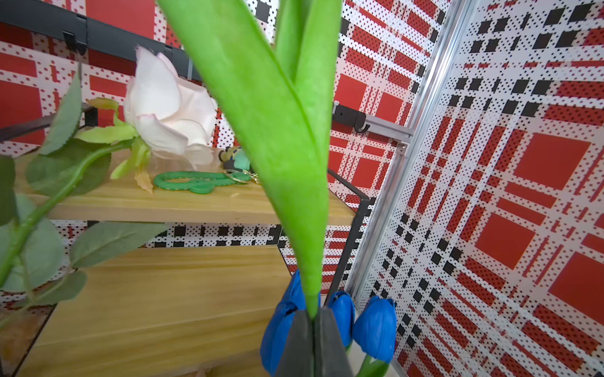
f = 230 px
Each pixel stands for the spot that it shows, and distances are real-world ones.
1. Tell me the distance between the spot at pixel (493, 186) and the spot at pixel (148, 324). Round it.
roughly 23 in
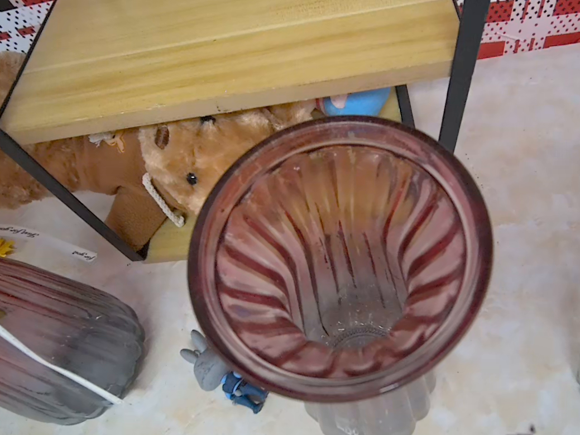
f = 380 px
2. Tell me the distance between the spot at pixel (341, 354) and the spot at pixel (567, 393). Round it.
roughly 10 in
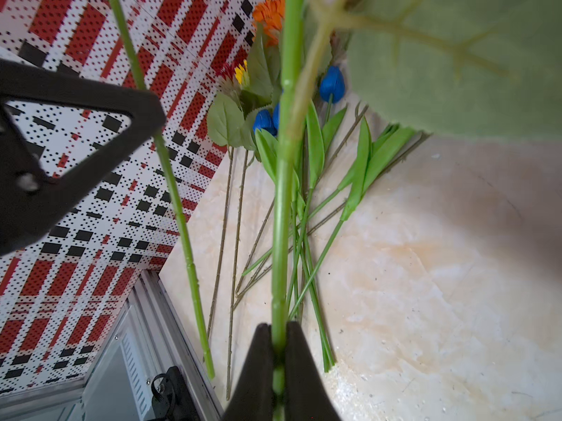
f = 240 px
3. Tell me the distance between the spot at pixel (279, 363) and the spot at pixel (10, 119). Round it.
roughly 5 in
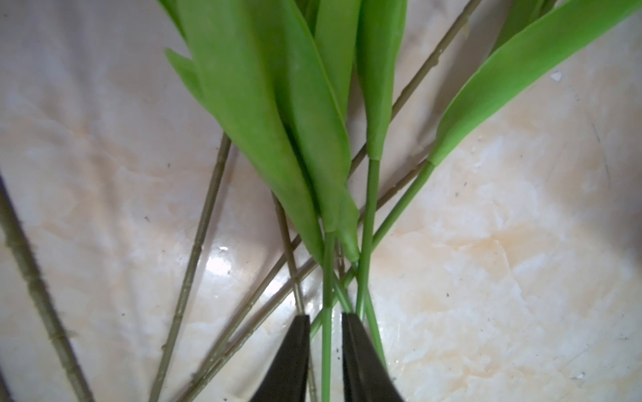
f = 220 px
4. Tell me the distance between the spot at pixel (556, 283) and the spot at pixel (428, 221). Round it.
roughly 5 in
